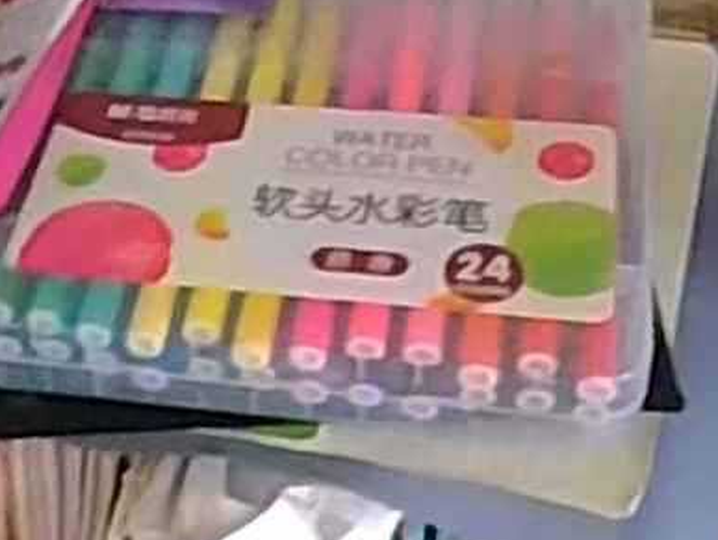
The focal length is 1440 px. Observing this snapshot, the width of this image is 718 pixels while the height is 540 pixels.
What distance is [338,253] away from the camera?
0.392m

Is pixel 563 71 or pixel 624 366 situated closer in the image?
pixel 624 366

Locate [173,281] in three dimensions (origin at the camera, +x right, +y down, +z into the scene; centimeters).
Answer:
(-5.1, 0.3, 39.2)

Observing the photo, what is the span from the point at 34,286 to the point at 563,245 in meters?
0.143

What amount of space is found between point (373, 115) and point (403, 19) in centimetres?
5.2

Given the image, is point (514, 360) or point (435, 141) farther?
point (435, 141)

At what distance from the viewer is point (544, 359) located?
376 mm

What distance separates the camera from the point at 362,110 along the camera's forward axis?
43.4cm

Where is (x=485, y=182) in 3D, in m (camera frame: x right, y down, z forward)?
(0.035, -0.024, 0.409)

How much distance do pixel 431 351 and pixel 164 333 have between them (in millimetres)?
71

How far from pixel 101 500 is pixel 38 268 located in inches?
3.39

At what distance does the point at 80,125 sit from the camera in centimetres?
42.7

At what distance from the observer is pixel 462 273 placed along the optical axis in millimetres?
387

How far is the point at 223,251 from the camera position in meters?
0.396

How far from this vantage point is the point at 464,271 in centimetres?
38.7

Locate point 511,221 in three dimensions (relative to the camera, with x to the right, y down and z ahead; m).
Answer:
(0.041, -0.013, 0.396)

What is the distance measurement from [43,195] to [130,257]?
0.115 feet

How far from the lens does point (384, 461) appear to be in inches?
16.02

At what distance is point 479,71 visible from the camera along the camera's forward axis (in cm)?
44.9

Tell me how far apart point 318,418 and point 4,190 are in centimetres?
11.2

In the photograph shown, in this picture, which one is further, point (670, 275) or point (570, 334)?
point (670, 275)
